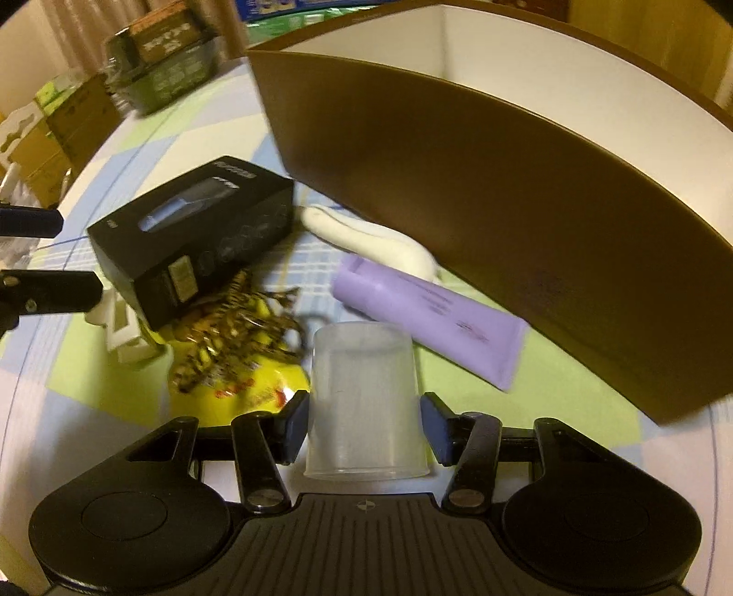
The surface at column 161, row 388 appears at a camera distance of 19.5 cm.
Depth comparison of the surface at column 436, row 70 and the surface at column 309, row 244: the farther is the surface at column 436, row 70.
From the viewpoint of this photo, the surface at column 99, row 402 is 19.4 cm away.
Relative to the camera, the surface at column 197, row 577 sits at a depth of 3.5 cm.
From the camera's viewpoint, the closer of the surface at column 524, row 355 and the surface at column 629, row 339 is the surface at column 629, row 339.
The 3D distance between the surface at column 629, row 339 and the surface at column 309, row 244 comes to 20.9 cm.
